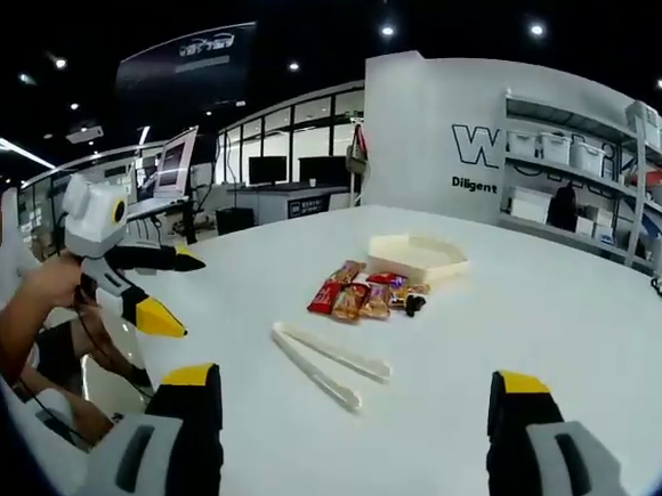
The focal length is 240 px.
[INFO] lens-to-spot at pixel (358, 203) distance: 118.3 in.
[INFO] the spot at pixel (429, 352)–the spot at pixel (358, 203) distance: 113.1 in.
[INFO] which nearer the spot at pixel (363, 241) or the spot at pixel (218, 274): The spot at pixel (218, 274).
